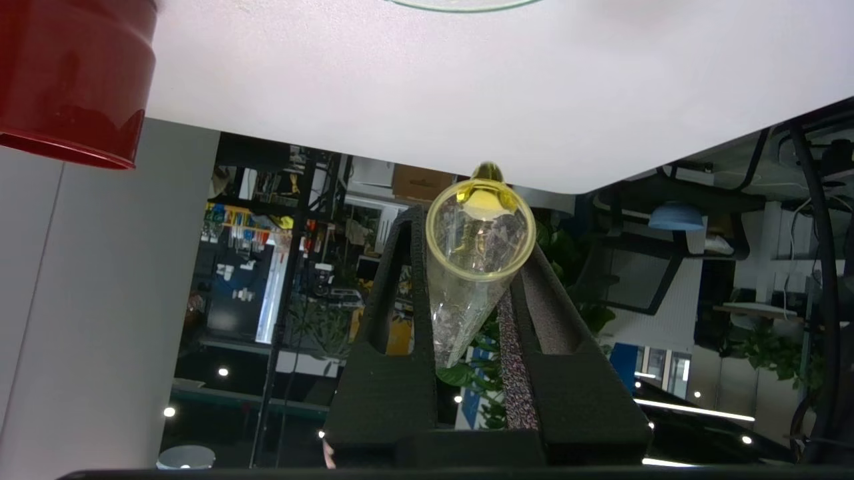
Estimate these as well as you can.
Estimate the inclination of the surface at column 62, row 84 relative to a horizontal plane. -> Around 85 degrees
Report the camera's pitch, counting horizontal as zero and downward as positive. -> Around 3 degrees
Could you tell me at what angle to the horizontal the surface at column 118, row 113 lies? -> Around 86 degrees
